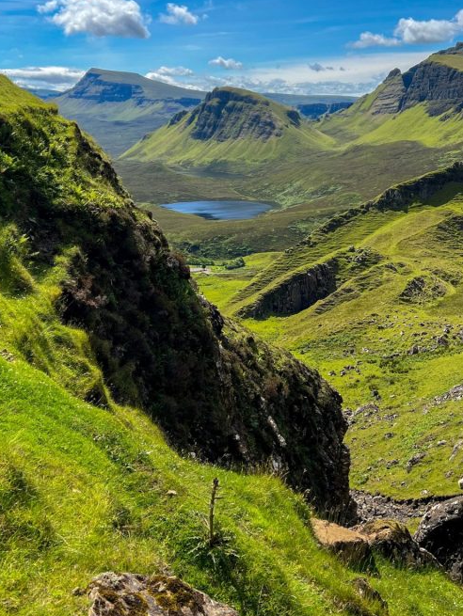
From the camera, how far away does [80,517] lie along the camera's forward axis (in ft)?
37.4

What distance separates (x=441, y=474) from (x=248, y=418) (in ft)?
103

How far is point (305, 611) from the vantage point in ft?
38.1

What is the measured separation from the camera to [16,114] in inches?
1232

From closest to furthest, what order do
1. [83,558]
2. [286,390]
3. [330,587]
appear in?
[83,558] → [330,587] → [286,390]

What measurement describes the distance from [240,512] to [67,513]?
491cm

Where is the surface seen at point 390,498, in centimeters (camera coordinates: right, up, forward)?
(1660, -1976, 5405)

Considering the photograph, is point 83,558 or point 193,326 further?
point 193,326

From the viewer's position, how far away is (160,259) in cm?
3288

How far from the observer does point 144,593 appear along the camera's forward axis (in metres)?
9.81

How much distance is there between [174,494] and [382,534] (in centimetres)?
937

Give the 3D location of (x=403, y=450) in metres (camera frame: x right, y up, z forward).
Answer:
(22.13, -18.21, 65.97)

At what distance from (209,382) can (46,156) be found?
17238 mm

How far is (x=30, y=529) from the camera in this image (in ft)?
34.0

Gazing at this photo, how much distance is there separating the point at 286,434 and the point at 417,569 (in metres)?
17.7

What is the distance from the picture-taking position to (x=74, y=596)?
30.5ft

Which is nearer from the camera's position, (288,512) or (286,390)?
(288,512)

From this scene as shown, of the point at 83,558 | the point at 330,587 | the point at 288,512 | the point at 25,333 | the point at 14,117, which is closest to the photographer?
the point at 83,558

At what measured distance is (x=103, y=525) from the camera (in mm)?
11540

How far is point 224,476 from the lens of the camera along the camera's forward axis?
1670 centimetres

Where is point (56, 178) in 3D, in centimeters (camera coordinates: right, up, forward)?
(-1061, 798, 3099)

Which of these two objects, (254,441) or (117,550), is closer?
(117,550)

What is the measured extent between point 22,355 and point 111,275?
11.4 m
